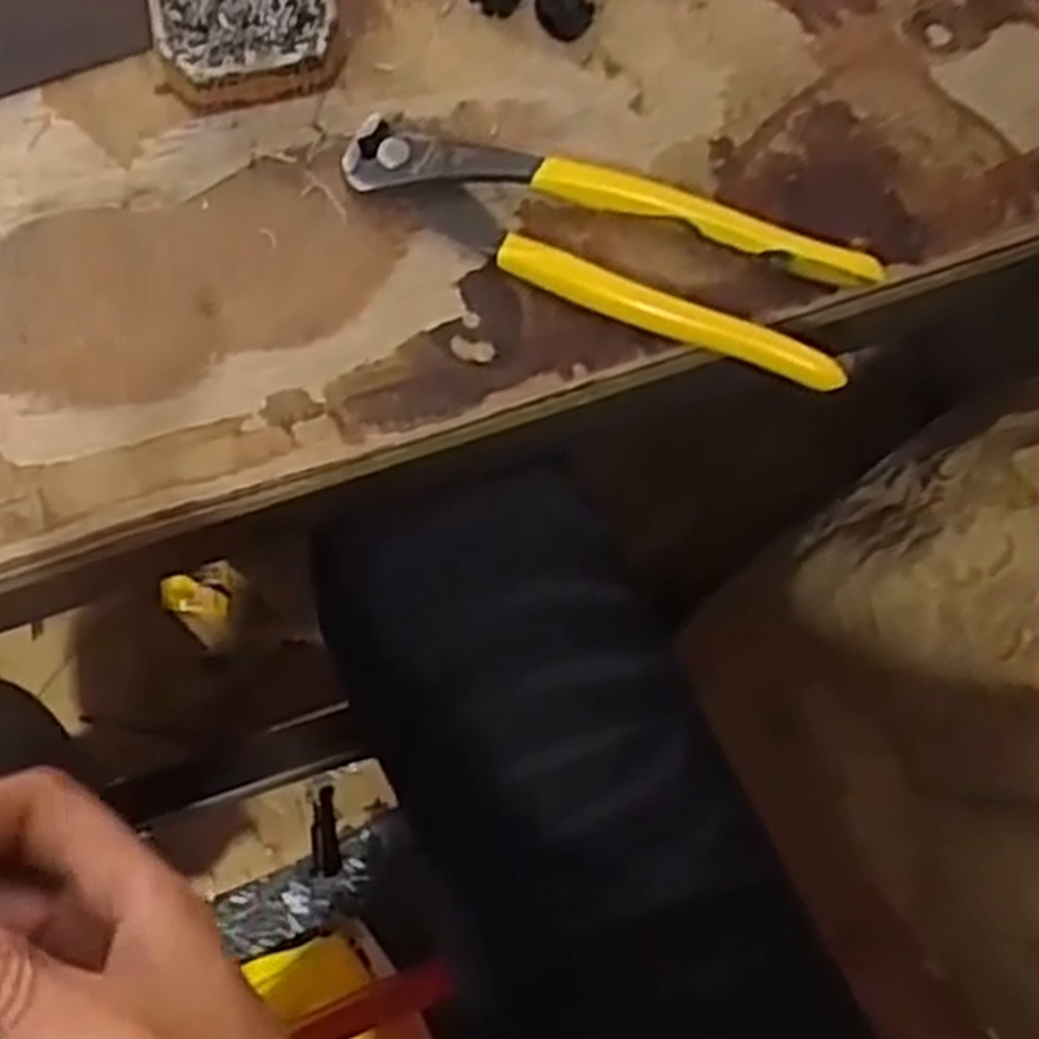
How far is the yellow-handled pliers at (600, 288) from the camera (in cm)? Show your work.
Edge pixels: (369, 117), (851, 286)
Physical size across the line of sight: about 15.9 cm
Size in pixels = sqrt((851 - 369)^2 + (286 - 117)^2) = 511 px
Focal length: about 1200 px
Distance = focal length * physical size / size in pixels = 1200 * 15.9 / 511 = 37.3 cm
